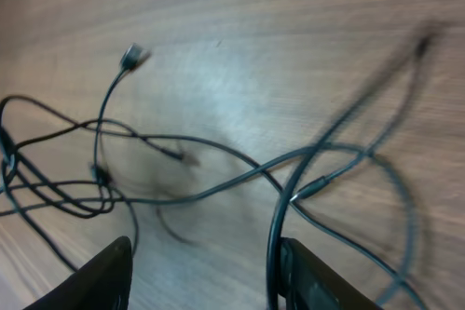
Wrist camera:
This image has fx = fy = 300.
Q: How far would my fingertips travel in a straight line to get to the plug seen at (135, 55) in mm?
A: 284 mm.
